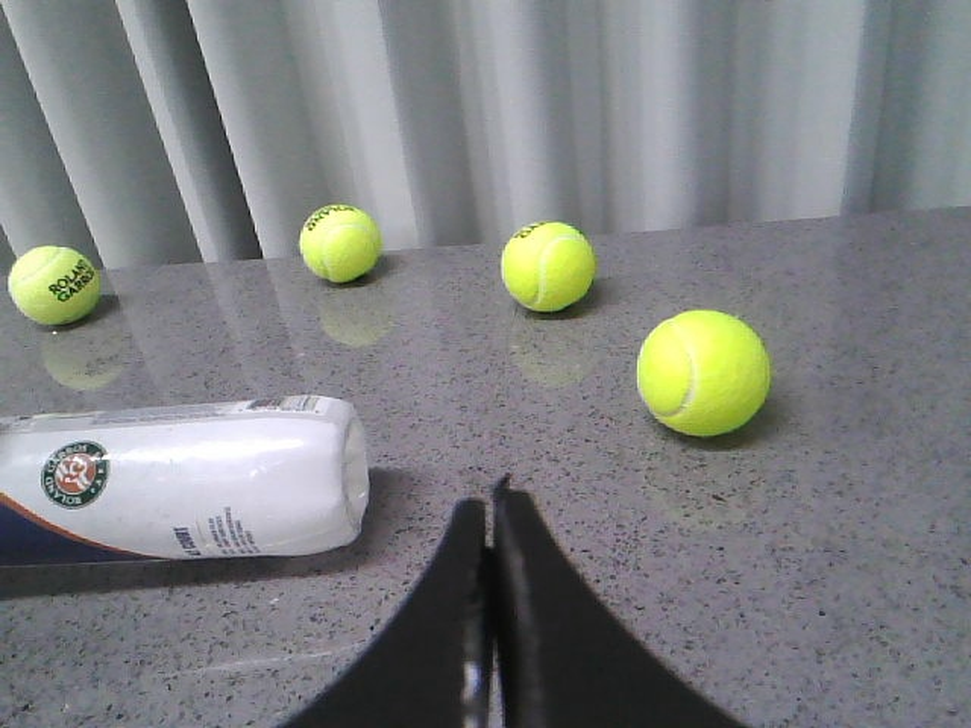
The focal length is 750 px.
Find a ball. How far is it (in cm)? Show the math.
Pixel: (703, 363)
Edge pixels: (637, 373), (769, 373)
Span in pixels = 769 - 637 = 132 px
Actual span ≈ 6.4 cm
Distance = focal length * actual span / span in pixels = 750 * 6.4 / 132 = 36.4 cm
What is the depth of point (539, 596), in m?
0.083
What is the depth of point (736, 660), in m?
0.282
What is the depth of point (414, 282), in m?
0.630
